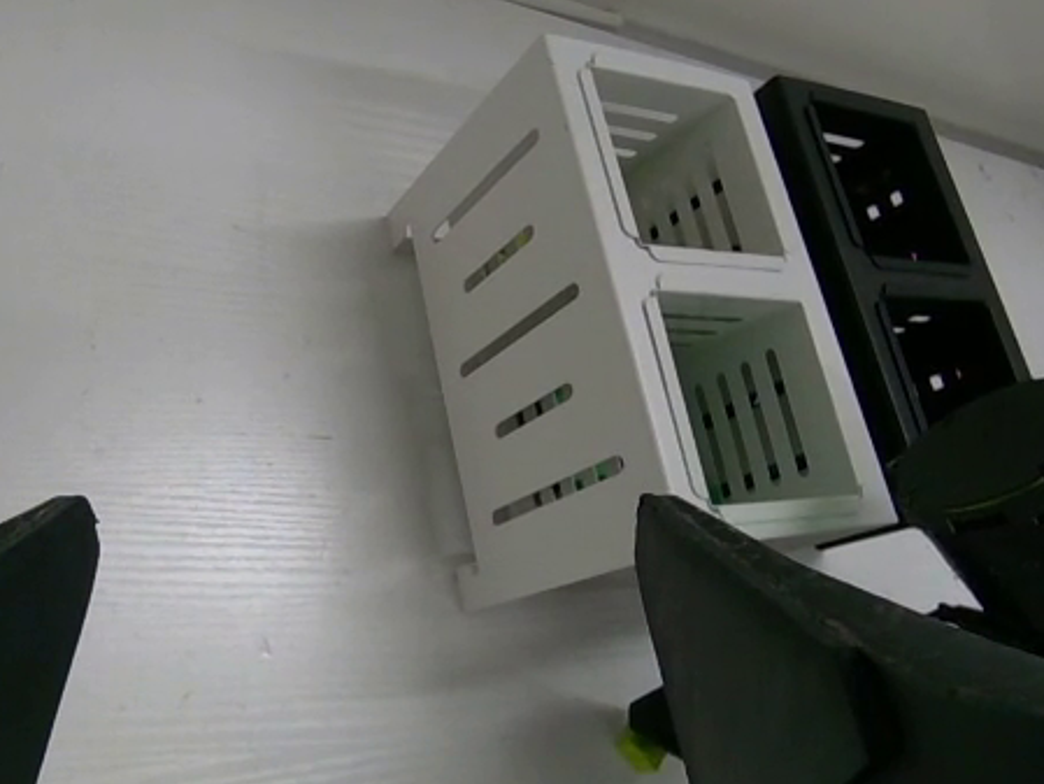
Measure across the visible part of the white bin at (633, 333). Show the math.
Actual size: about 15.1 cm
Edges: (433, 338), (808, 265)
Size in the image = sqrt((808 - 433)^2 + (338 - 265)^2) = 382 px
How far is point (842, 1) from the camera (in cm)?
60.0
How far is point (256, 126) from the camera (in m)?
0.415
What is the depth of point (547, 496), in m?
0.344
